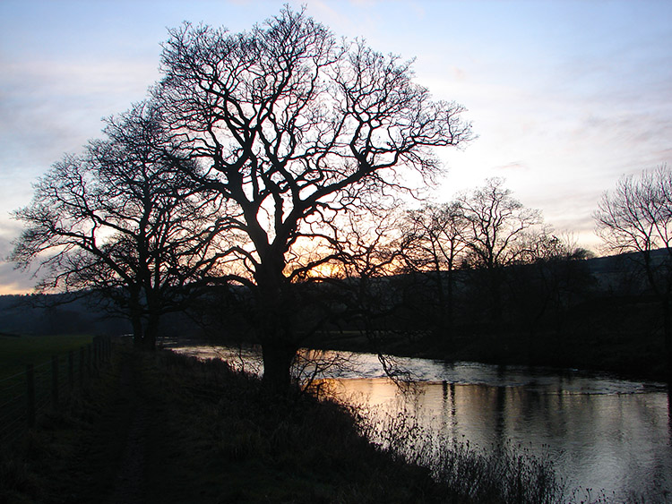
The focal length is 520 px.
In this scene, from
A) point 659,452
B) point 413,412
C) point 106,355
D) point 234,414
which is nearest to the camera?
point 234,414

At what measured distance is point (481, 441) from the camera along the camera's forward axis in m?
14.7

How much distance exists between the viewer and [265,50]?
1539 cm

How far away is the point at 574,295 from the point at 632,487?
48.9 m

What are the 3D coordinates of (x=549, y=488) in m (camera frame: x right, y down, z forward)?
(4.06, 4.49, 9.82)

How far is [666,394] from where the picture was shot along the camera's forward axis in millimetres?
21703

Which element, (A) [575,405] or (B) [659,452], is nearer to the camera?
(B) [659,452]

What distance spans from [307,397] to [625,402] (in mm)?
14362

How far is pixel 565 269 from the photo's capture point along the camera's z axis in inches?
1735

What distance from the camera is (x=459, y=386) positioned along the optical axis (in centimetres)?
2592

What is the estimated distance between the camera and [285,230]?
15.2 m

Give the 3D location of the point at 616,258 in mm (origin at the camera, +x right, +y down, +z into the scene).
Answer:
(18764, 420, 34656)

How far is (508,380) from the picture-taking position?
27.6 metres

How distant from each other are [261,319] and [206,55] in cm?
794

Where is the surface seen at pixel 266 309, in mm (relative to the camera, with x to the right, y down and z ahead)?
(-1758, 1452, 13094)

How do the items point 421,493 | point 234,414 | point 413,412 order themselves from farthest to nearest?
1. point 413,412
2. point 234,414
3. point 421,493

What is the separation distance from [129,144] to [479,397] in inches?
679

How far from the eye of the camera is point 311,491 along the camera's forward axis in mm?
7082

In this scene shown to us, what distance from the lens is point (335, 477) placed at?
26.6ft

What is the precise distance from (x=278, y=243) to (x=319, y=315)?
2450 millimetres

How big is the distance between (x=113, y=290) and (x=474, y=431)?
15466 mm

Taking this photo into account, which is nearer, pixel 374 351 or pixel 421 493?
pixel 421 493

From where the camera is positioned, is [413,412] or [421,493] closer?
[421,493]
